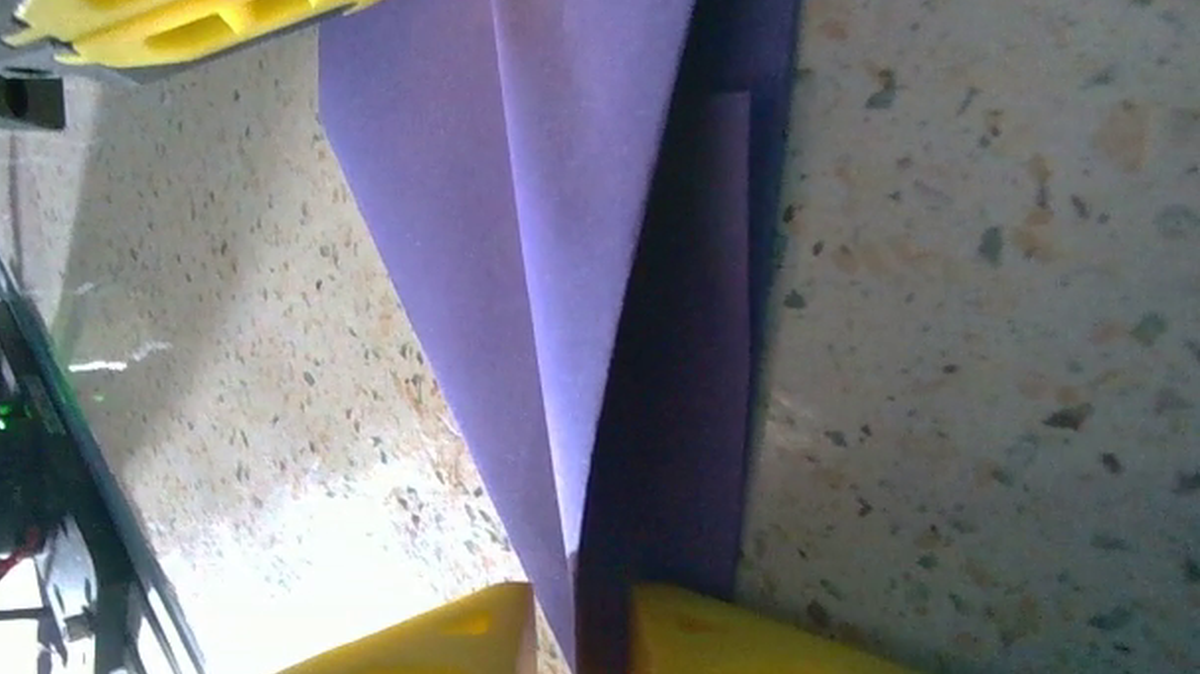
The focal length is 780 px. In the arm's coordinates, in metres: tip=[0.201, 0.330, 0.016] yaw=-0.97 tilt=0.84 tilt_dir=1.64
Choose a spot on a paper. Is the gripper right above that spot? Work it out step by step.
Paper: pixel (509, 99)
Spot straight below the gripper: (595, 615)
Offset right in the image: about -0.016 m
Offset up in the image: about 0.065 m
Image right, in the arm's axes = (cos(yaw), sin(yaw)) = (cos(-0.97), sin(-0.97)) = (0.565, -0.825)
Image up, in the arm's axes = (-sin(yaw), cos(yaw)) = (0.825, 0.565)
Move = offset right * image right + offset up * image up = -0.016 * (0.565, -0.825) + 0.065 * (0.825, 0.565) = (0.045, 0.050) m
New position = tip + move = (0.201, 0.330) + (0.045, 0.050) = (0.246, 0.380) m
Distance to move = sqrt(0.045^2 + 0.050^2) = 0.067 m
Lined up (within 0.02 m)? 0.067 >= 0.02, so no
